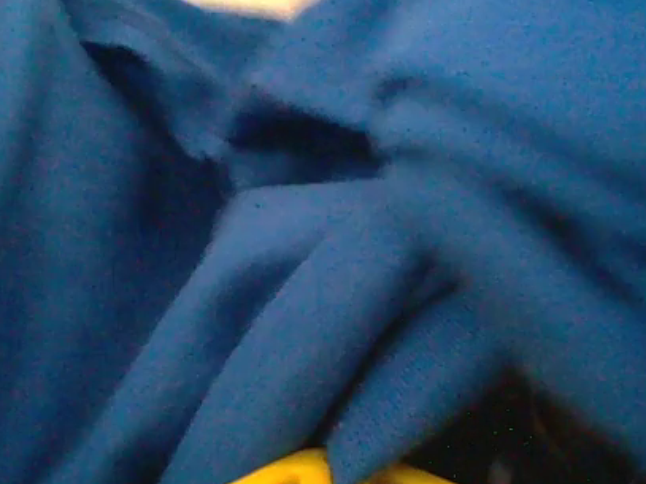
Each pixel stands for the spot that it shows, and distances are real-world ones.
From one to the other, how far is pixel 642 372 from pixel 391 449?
2.9 cm

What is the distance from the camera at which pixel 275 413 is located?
0.077 m

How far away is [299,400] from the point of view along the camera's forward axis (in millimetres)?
76

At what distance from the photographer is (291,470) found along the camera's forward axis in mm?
82

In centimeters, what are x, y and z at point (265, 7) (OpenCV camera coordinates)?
(-2.9, -11.7, 31.3)

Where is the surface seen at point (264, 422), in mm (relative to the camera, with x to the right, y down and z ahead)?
(-7, 22, 77)

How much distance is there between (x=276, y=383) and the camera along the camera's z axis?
0.077 meters

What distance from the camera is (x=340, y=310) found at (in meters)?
0.074

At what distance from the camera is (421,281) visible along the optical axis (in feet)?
0.241

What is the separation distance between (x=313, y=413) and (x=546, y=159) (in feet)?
0.131

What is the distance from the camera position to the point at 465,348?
2.79 inches

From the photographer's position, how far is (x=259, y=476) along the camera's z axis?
80 mm

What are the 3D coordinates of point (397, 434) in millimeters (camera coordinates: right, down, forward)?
(9, 23, 73)

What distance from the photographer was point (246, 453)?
79 mm
